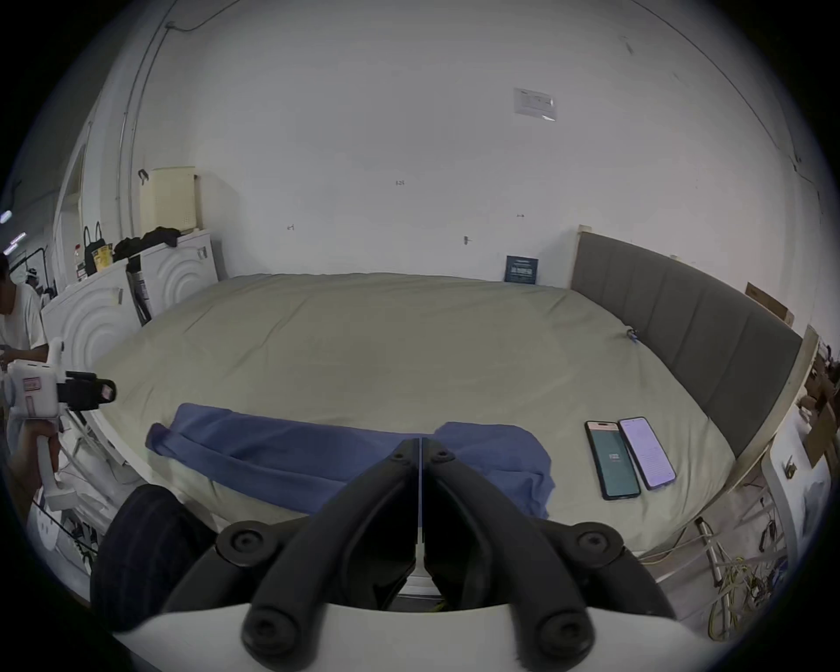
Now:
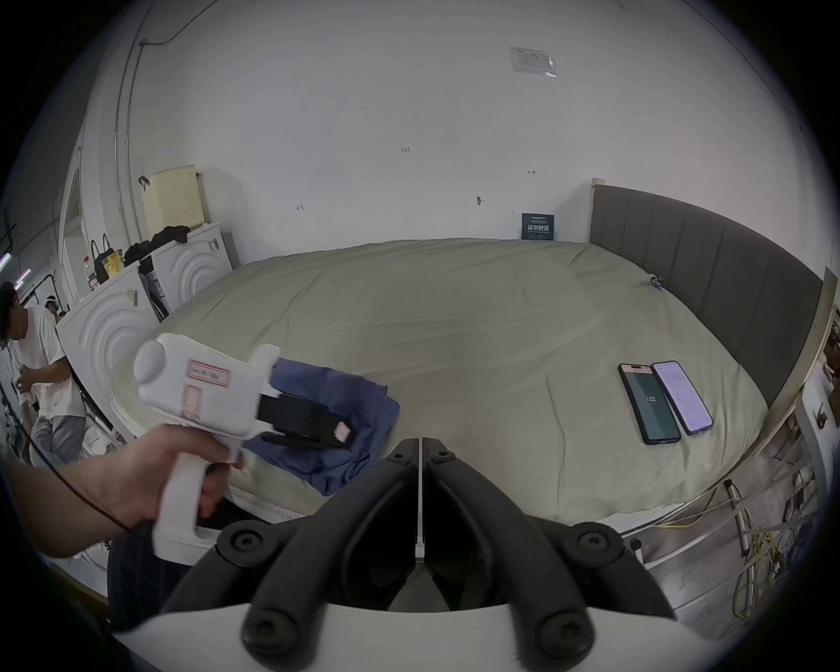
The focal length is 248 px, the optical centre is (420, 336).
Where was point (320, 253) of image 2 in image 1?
[306, 277]
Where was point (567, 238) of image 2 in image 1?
[549, 282]
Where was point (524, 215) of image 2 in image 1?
[508, 258]
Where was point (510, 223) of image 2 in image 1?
[494, 265]
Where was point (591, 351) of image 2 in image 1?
[561, 406]
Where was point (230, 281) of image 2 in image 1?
[215, 293]
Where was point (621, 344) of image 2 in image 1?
[591, 399]
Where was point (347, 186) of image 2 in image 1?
[340, 212]
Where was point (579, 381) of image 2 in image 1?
[546, 436]
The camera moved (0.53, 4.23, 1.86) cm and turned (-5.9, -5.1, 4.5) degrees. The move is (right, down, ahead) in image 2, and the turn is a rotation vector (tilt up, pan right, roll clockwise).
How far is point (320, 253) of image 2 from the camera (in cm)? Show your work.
In image 1: (306, 277)
Lens distortion: too large to triangulate
Estimated depth ≈ 112.9 cm
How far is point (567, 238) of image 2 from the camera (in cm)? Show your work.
In image 1: (549, 282)
Lens distortion: too large to triangulate
Estimated depth ≈ 110.7 cm
